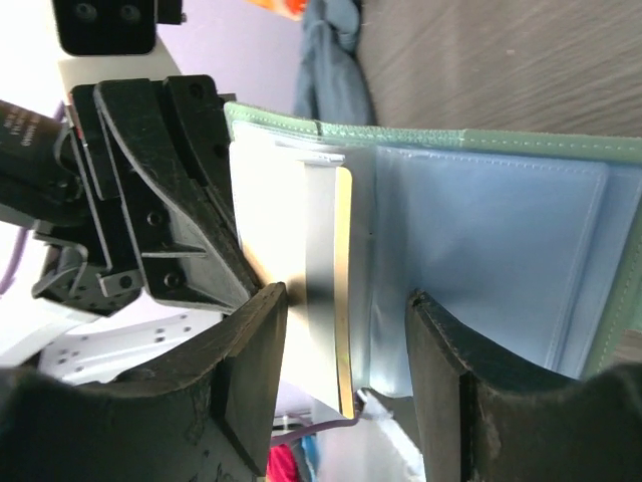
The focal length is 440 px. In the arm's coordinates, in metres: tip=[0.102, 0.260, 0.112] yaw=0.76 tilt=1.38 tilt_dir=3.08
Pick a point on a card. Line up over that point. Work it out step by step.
Card: pixel (340, 251)
Where the gripper would land: (595, 284)
Gap right in the image ≈ 0.019 m (measured parallel to the ground, though from here the point appears left of the landing spot)
Gap up in the image ≈ 0.018 m
Image right, in the arm's axes = (cos(yaw), sin(yaw)) = (cos(0.76), sin(0.76)) = (0.725, 0.689)
Image up, in the arm's axes = (-sin(yaw), cos(yaw)) = (-0.689, 0.725)
Move = gap right × image right + gap up × image up = 0.019 × (0.725, 0.689) + 0.018 × (-0.689, 0.725) = (0.001, 0.026) m
New position = tip + move = (0.102, 0.260) + (0.001, 0.026) = (0.103, 0.286) m
Length of the move = √(0.001² + 0.026²) = 0.026 m
Already lined up (within 0.02 m)? 0.026 ≥ 0.02, so no
